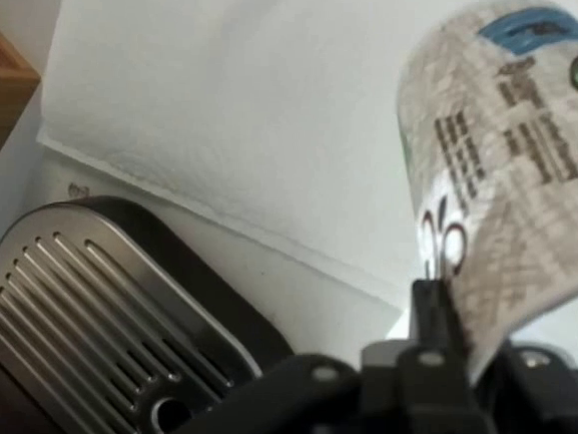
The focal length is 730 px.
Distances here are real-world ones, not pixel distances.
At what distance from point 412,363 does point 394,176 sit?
22.4cm

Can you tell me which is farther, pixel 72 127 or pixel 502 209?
pixel 72 127

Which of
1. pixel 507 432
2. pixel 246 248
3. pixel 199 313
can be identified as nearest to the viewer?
pixel 507 432

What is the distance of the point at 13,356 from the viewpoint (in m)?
0.414

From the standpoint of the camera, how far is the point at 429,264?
172 millimetres

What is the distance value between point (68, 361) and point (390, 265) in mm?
183

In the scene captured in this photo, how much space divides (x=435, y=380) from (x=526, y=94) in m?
0.077

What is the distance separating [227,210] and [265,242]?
1.03 inches

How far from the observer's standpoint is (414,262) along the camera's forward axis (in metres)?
0.344

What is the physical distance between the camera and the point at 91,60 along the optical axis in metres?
0.407

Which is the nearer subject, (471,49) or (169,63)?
(471,49)

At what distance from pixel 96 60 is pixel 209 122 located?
0.253 ft

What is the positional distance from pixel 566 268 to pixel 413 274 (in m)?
0.221

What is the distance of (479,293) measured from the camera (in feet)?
0.458

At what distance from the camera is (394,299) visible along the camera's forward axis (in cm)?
35.0

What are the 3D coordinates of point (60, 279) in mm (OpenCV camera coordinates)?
(-121, 33, 392)

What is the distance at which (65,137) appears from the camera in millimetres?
421

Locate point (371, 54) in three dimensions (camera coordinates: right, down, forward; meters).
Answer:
(0.038, -0.074, 0.340)

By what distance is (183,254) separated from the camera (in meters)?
0.389

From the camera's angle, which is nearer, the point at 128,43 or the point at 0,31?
the point at 128,43

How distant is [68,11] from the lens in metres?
0.410

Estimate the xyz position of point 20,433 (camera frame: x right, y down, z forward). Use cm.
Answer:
(-14.3, 11.6, 39.1)

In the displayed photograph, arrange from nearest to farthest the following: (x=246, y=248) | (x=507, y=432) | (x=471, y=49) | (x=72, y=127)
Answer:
1. (x=507, y=432)
2. (x=471, y=49)
3. (x=246, y=248)
4. (x=72, y=127)
